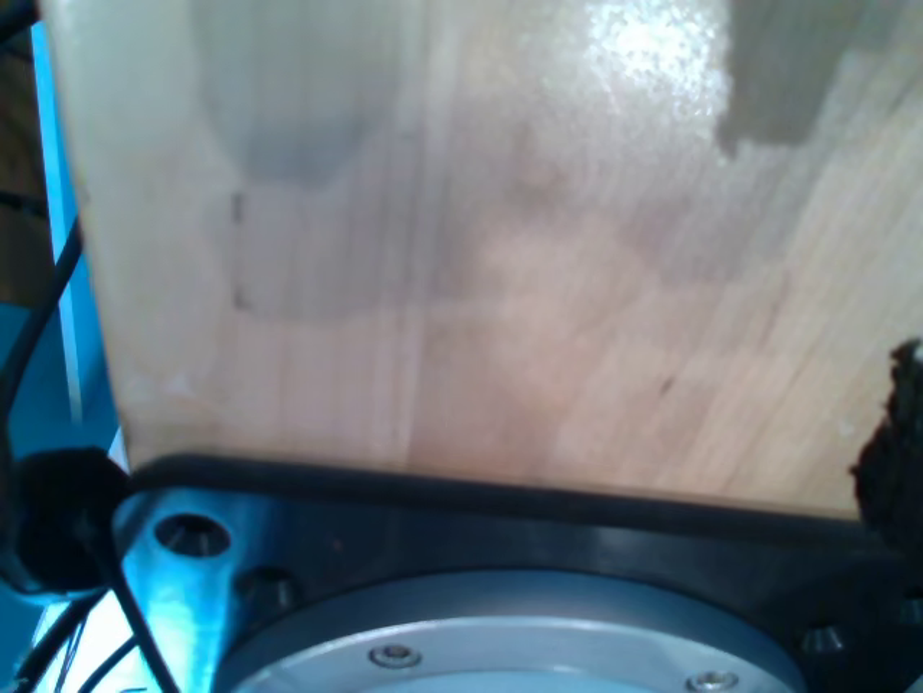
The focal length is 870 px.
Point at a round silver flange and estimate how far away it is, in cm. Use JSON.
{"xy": [534, 631], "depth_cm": 13.8}
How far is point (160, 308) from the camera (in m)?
0.116
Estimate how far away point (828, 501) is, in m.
0.141
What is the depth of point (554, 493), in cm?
14.0
